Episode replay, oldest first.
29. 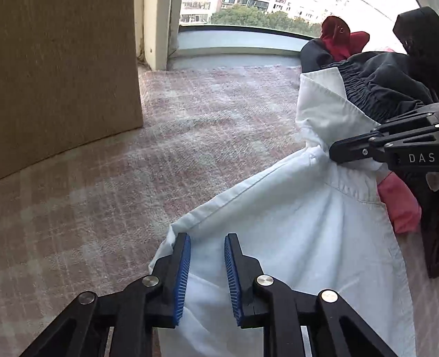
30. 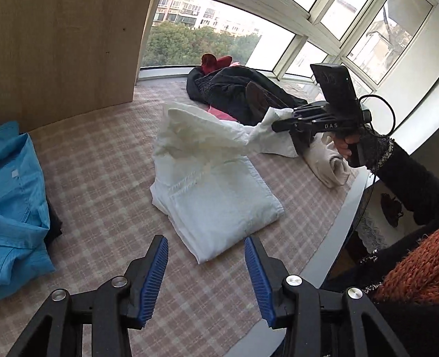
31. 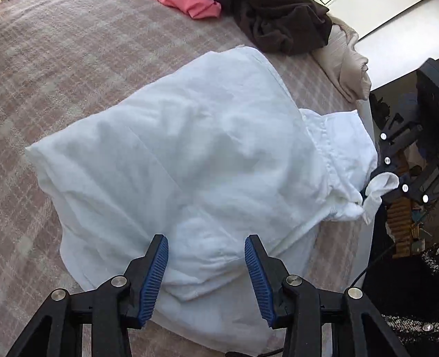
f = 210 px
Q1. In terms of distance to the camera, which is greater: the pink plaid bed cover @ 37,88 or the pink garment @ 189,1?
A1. The pink garment is the farther one.

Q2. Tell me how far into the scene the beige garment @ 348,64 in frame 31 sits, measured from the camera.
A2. Estimated at 35 cm.

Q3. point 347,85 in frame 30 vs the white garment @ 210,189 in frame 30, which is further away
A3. It's the white garment @ 210,189 in frame 30.

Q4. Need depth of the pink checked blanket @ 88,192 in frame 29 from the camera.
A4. The pink checked blanket @ 88,192 in frame 29 sits about 13 cm away.

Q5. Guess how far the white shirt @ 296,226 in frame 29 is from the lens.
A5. The camera is 13 cm from the white shirt @ 296,226 in frame 29.

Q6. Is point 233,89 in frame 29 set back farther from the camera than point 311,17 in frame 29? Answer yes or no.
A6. No

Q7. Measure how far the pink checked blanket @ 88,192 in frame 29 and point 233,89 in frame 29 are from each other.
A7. Roughly 17 cm.

